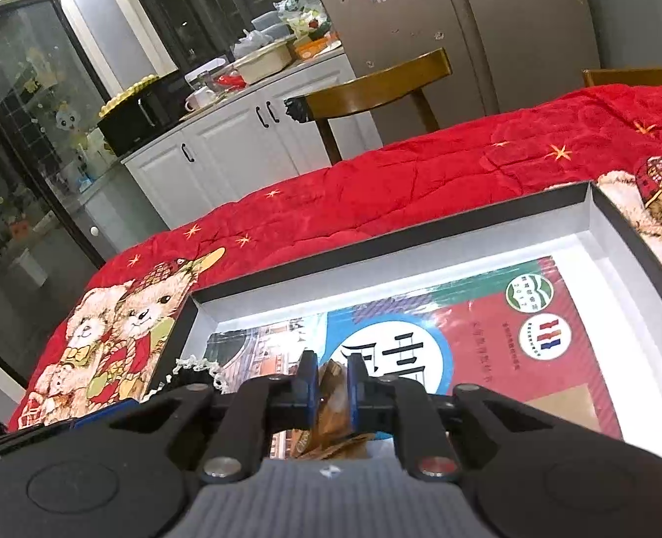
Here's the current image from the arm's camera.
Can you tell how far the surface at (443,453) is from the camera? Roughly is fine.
6 centimeters

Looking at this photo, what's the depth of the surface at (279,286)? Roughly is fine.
28 centimeters

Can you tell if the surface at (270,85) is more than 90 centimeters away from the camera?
Yes

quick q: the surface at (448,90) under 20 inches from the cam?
No

